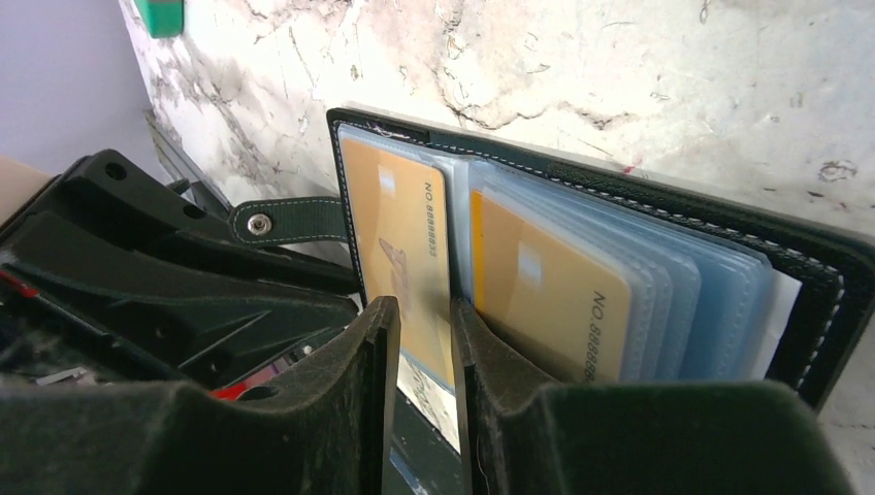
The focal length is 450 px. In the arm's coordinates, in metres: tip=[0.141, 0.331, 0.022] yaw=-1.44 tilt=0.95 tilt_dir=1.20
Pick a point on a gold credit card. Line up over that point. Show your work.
Gold credit card: pixel (396, 186)
Going straight down, the gripper lands at: (433, 302)
Gap right in the image ≈ -0.013 m
Gap up in the image ≈ 0.038 m
Image right, in the arm's axes = (cos(yaw), sin(yaw)) = (cos(-1.44), sin(-1.44)) = (0.130, -0.991)
Image up, in the arm's axes = (-sin(yaw), cos(yaw)) = (0.991, 0.130)
Move = gap right · image right + gap up · image up = -0.013 · (0.130, -0.991) + 0.038 · (0.991, 0.130) = (0.036, 0.018) m
Target = tip + move = (0.141, 0.331) + (0.036, 0.018) = (0.177, 0.349) m
Distance to move = √(0.036² + 0.018²) = 0.040 m
Lined up to begin with (within 0.02 m)? 0.040 ≥ 0.02, so no
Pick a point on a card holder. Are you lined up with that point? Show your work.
Card holder: pixel (821, 255)
Going straight down, the gripper lands at: (433, 302)
Gap right in the image ≈ 0.091 m
Gap up in the image ≈ 0.052 m
Image right, in the arm's axes = (cos(yaw), sin(yaw)) = (cos(-1.44), sin(-1.44)) = (0.130, -0.991)
Image up, in the arm's axes = (-sin(yaw), cos(yaw)) = (0.991, 0.130)
Move = gap right · image right + gap up · image up = 0.091 · (0.130, -0.991) + 0.052 · (0.991, 0.130) = (0.063, -0.083) m
Target = tip + move = (0.141, 0.331) + (0.063, -0.083) = (0.204, 0.248) m
Distance to move = √(0.063² + (-0.083)²) = 0.104 m
Lined up (within 0.02 m)? 0.104 ≥ 0.02, so no
